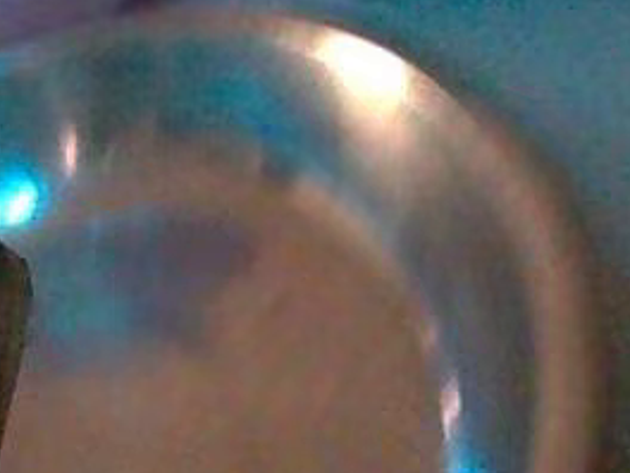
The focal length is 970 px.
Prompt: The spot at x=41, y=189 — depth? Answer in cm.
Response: around 18.3 centimetres

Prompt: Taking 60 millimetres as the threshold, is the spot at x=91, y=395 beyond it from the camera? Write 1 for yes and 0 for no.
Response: 1

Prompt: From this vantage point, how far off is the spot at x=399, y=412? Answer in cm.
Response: around 13.5 centimetres

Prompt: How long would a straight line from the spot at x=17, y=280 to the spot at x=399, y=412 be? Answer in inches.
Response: around 2.4 inches

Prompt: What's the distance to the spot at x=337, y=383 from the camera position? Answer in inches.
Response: around 5.6 inches

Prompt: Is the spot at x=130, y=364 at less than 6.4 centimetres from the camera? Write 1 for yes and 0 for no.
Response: 0

